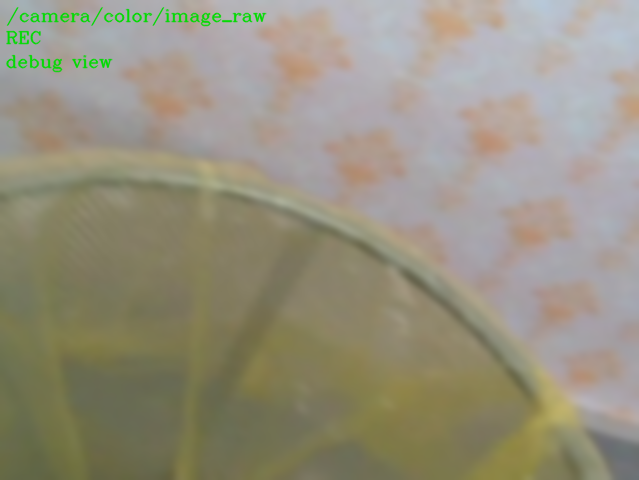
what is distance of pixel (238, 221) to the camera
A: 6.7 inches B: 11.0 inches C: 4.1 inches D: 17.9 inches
B
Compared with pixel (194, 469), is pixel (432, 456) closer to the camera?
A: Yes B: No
A
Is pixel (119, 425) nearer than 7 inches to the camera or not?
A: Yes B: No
B
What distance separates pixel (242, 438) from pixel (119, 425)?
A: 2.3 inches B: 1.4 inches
A
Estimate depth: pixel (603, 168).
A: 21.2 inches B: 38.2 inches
A
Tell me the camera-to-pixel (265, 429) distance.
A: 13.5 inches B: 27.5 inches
A
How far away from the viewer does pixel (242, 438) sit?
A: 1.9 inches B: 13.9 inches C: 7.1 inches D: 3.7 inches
B
